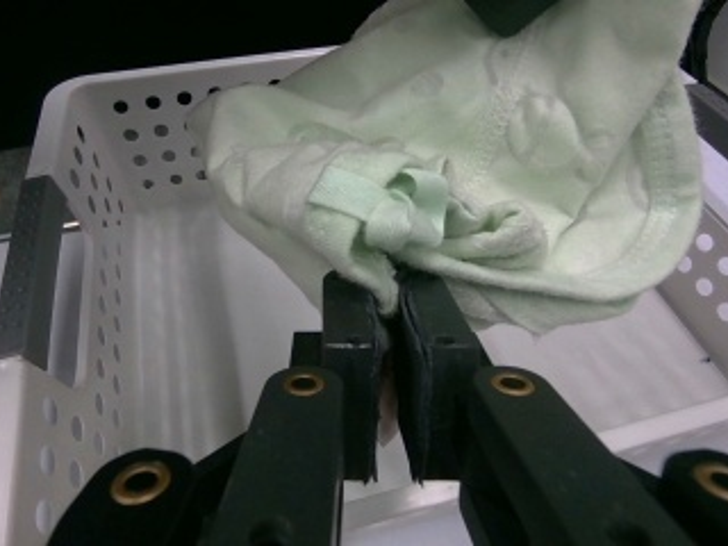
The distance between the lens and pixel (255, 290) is 250 millimetres.
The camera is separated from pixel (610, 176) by 113 millimetres.
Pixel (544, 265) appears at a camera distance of 98 millimetres.
